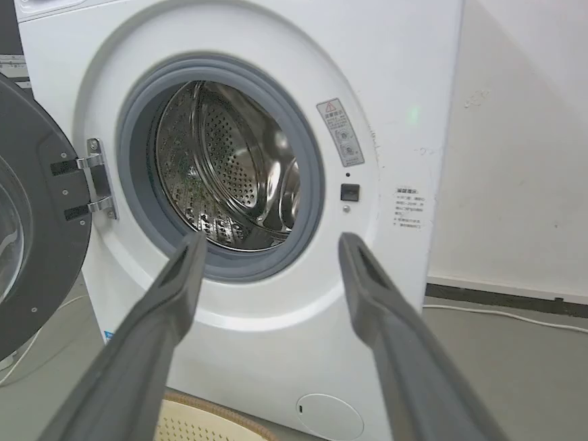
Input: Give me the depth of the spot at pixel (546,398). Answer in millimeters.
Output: around 693mm
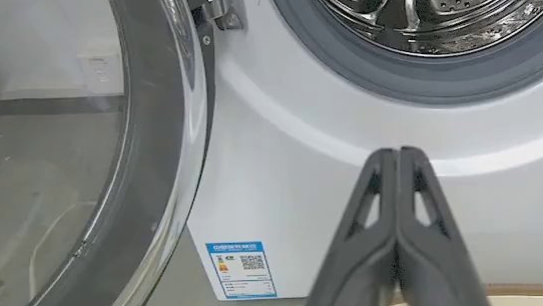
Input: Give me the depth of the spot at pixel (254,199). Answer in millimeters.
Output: around 573mm
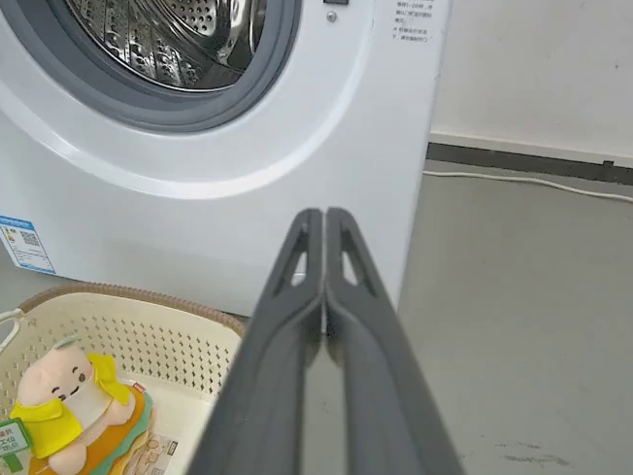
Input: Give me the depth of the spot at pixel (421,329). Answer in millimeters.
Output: around 729mm
